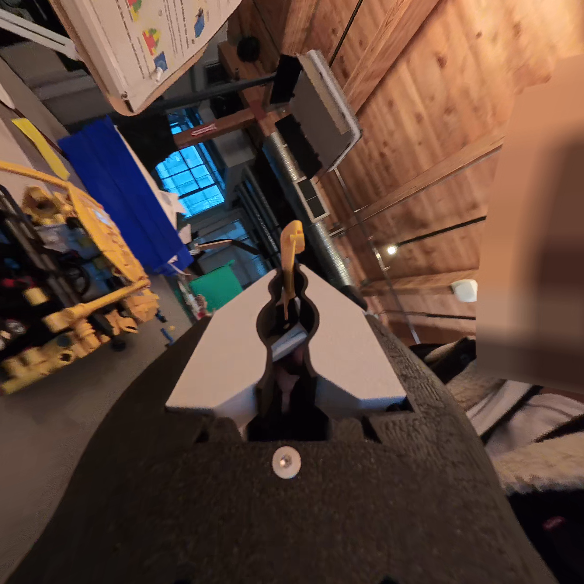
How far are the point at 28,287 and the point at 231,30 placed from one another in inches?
230.66

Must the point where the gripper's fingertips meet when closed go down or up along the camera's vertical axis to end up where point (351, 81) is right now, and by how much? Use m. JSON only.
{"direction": "up", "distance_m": 2.201}

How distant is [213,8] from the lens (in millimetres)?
408

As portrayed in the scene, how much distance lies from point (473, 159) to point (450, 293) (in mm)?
1431

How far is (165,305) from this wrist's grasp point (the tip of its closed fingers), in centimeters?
48.6

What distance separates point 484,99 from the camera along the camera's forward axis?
2042mm

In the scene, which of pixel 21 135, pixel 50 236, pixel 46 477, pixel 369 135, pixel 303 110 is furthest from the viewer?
pixel 369 135

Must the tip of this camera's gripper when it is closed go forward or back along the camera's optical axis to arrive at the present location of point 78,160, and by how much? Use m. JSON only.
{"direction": "forward", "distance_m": 0.303}

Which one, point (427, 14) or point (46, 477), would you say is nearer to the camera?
point (46, 477)

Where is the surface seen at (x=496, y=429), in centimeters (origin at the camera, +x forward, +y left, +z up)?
(25.1, -21.0, -14.1)

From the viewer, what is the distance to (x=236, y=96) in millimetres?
4909

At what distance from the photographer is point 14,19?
30.0cm

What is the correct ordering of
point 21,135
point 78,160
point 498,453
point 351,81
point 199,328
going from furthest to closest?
1. point 351,81
2. point 78,160
3. point 21,135
4. point 498,453
5. point 199,328

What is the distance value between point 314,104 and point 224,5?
1.289 ft

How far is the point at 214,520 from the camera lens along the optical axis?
0.042m

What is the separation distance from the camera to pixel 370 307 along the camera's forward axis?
487.2 centimetres

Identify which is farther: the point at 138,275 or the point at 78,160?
the point at 78,160

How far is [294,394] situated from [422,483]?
225 mm

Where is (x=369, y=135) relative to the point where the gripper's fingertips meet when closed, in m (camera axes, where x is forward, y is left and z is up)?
(3.033, -1.003, 2.017)

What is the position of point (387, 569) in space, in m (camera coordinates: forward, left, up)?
(0.038, -0.015, -0.043)

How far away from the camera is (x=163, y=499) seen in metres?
0.045

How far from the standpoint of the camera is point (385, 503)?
0.044m

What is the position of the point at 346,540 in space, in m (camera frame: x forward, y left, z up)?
(0.040, -0.009, -0.041)

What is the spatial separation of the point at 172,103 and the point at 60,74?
4513 mm

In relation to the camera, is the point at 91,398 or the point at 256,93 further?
the point at 256,93

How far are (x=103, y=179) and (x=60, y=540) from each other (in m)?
0.587

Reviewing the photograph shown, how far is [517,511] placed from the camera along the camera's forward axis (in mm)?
168
